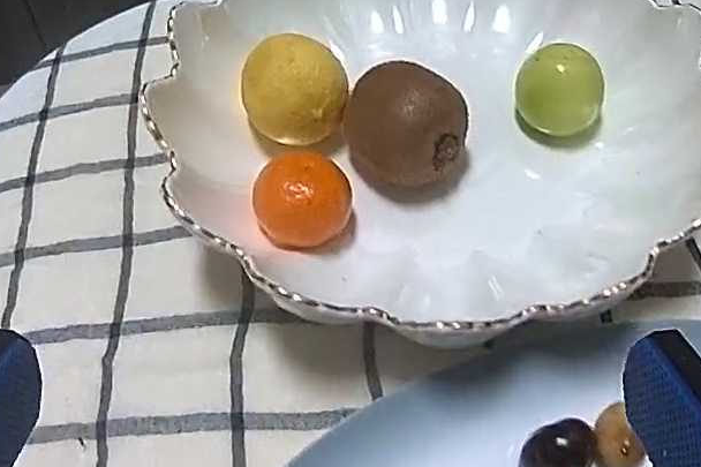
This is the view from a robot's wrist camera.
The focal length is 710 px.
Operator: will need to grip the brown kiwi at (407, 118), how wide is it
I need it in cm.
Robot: I'd estimate 5.9 cm.
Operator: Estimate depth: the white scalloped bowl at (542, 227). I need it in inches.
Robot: It's about 13.3 in away.
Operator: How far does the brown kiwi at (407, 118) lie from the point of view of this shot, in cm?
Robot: The brown kiwi at (407, 118) sits about 33.1 cm away.
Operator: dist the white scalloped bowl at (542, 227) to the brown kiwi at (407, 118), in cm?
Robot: Approximately 8.7 cm.
